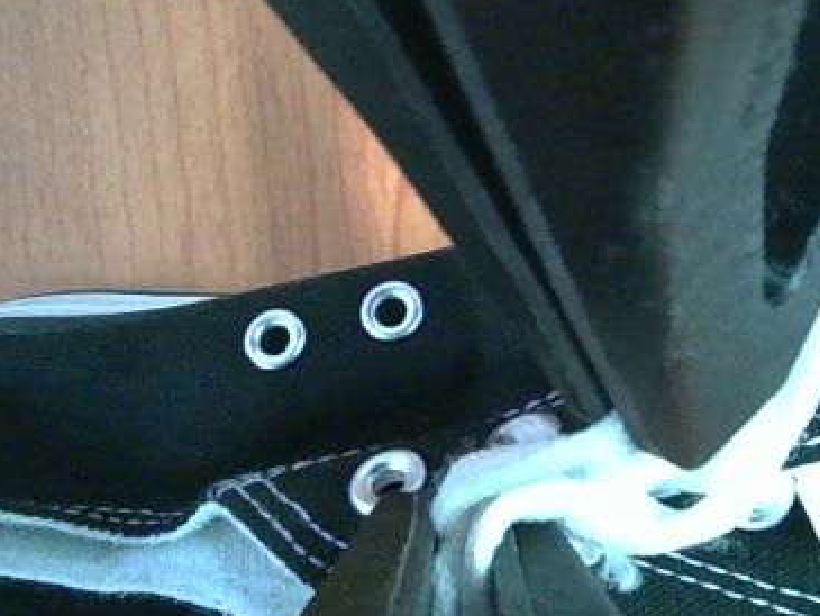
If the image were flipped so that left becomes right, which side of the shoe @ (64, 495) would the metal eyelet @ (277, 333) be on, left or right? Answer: Left.
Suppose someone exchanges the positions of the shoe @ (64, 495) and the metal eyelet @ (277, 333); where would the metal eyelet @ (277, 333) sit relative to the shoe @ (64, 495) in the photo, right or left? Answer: Left.
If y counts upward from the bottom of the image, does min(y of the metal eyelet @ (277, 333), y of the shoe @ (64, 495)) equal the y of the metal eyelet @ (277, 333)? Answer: No.
